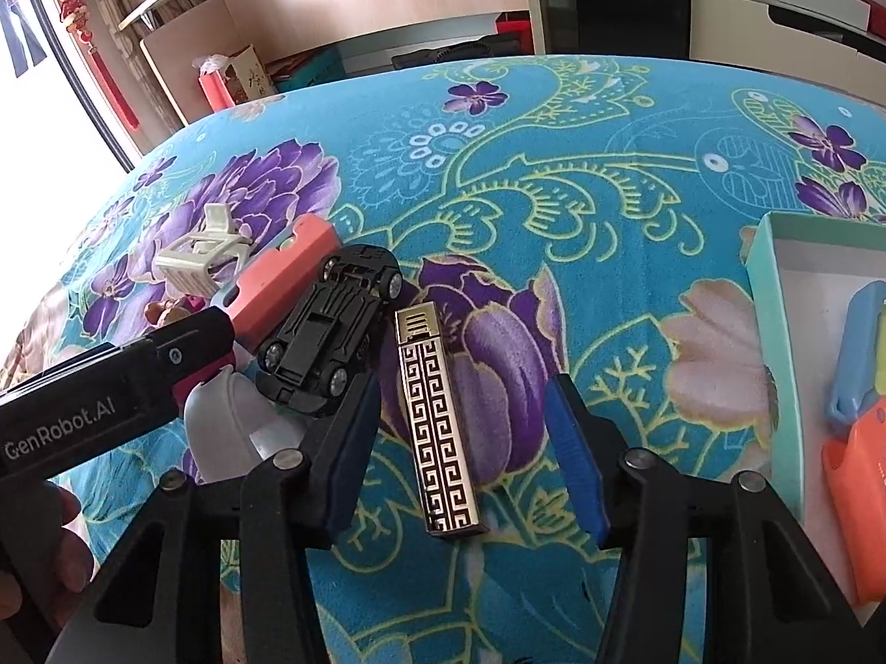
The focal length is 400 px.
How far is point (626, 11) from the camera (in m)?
0.842
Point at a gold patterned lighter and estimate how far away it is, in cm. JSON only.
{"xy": [436, 428], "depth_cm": 11.2}
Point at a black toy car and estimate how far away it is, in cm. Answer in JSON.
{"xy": [328, 340], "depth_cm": 13.4}
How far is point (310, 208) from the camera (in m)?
0.220
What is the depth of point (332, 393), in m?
0.123
